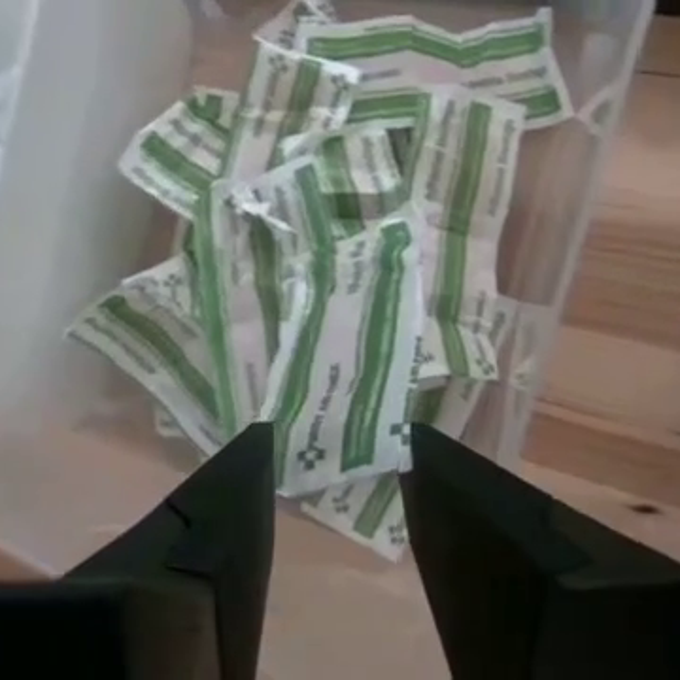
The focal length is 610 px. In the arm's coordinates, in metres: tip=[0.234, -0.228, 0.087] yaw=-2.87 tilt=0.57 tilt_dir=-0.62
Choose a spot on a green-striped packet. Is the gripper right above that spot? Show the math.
Green-striped packet: at (346, 359)
Spot straight below the gripper: (431, 416)
Offset right in the picture ~ -0.015 m
Offset up in the picture ~ 0.017 m
Picture right, in the arm's axes = (cos(yaw), sin(yaw)) = (cos(-2.87), sin(-2.87)) = (-0.963, -0.268)
Picture up, in the arm's axes = (-sin(yaw), cos(yaw)) = (0.268, -0.963)
Move = offset right * picture right + offset up * picture up = -0.015 * (-0.963, -0.268) + 0.017 * (0.268, -0.963) = (0.019, -0.012) m
New position = tip + move = (0.234, -0.228) + (0.019, -0.012) = (0.253, -0.240) m
Length of the move = sqrt(0.019**2 + (-0.012)**2) = 0.022 m
Lined up (within 0.02 m)? 0.022 >= 0.02, so no
